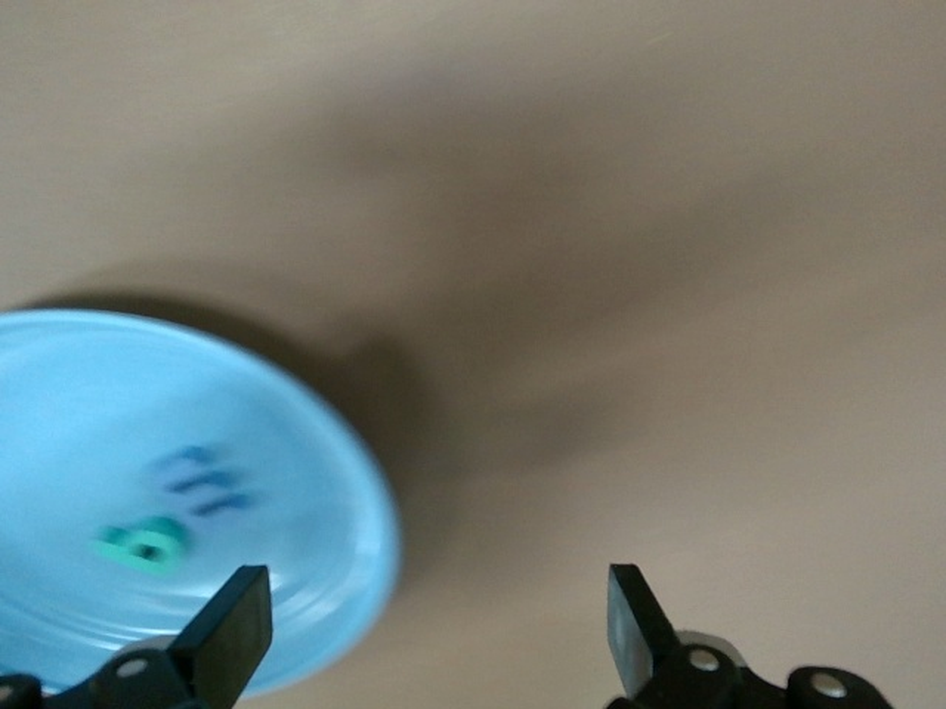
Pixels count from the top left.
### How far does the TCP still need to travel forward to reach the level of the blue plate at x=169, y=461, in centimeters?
6.1

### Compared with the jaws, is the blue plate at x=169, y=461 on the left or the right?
left

